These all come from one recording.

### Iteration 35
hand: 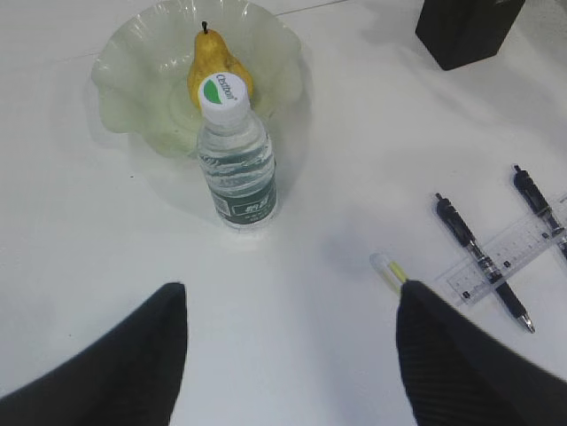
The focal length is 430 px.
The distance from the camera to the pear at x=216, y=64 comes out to 43 cm.
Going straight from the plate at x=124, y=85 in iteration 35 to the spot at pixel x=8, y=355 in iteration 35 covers 28 cm.

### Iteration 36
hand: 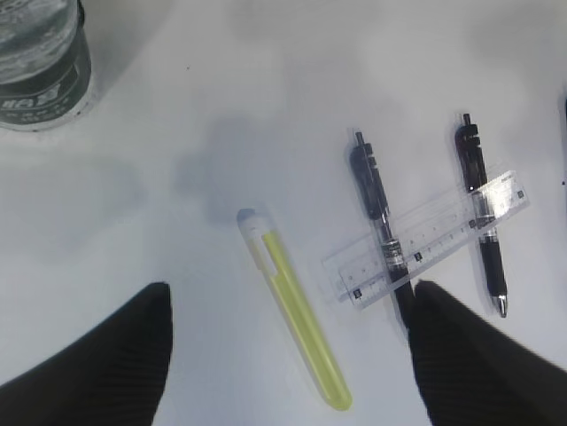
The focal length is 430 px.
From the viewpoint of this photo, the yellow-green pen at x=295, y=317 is 26 cm away.
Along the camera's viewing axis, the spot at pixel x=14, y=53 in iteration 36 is 14 cm out.

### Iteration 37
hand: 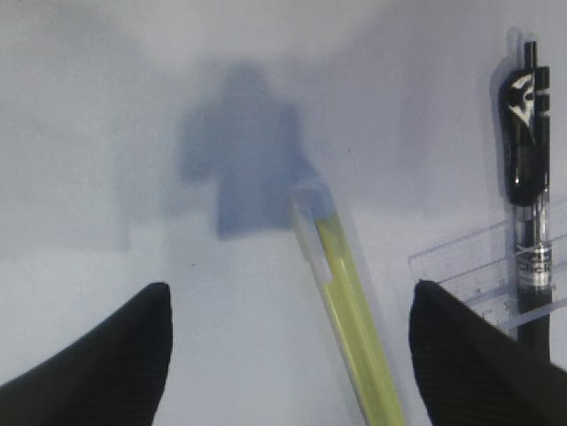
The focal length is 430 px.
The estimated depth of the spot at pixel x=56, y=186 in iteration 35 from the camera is 45 cm.
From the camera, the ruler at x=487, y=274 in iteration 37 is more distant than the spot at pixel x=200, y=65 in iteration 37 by 3 cm.
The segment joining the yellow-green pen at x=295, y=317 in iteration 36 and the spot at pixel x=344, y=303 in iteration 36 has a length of 4 cm.
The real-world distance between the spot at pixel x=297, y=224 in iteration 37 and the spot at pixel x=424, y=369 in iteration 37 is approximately 7 cm.
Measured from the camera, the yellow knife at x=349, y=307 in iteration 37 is 16 cm away.
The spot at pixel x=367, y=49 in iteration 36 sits 30 cm from the camera.
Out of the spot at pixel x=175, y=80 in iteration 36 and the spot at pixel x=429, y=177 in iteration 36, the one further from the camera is the spot at pixel x=429, y=177 in iteration 36.
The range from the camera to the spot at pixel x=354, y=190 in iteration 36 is 29 cm.
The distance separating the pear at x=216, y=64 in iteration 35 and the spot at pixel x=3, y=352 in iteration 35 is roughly 32 cm.
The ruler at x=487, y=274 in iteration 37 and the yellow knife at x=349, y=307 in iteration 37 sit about 6 cm from each other.
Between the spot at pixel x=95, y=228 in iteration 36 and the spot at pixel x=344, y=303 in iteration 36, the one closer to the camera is the spot at pixel x=95, y=228 in iteration 36.
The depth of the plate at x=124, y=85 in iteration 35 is 47 cm.
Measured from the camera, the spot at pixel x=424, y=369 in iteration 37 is 11 cm away.
